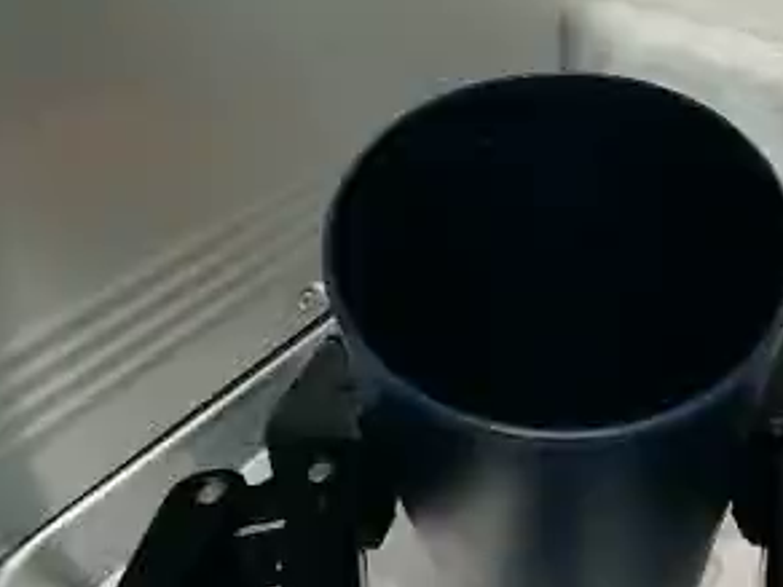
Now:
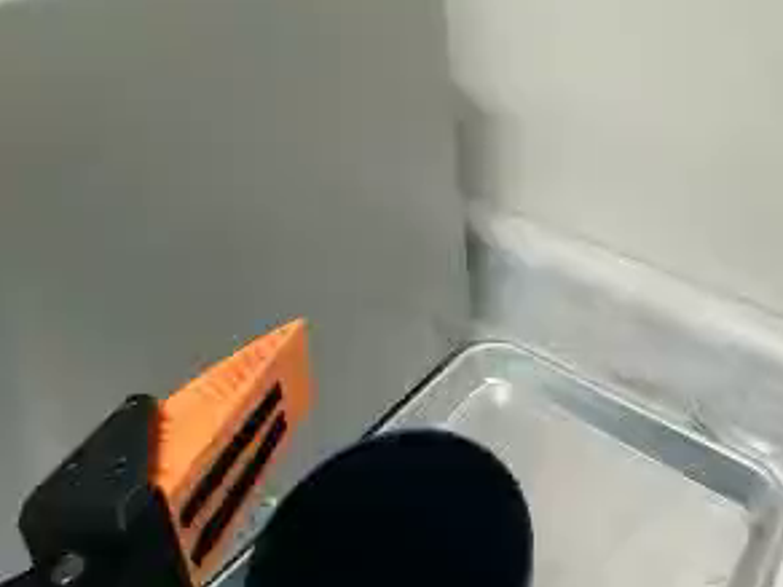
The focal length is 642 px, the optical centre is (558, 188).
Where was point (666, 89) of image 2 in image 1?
out of view
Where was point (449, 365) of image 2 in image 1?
hidden
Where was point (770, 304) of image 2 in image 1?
out of view
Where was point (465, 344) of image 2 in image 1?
hidden
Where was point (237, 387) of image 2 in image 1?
moved
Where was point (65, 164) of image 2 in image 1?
out of view
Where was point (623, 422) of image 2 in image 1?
hidden
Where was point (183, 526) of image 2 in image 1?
on the gripper
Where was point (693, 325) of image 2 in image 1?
out of view
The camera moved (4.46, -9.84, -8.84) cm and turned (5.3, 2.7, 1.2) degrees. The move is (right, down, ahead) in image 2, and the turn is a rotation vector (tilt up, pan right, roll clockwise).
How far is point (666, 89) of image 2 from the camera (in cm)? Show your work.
Match in image 1: out of view, so can't triangulate
Depth by eye: about 37.2 cm
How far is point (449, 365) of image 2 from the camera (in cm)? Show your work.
Match in image 1: hidden, so can't triangulate
Depth by eye: about 45.3 cm
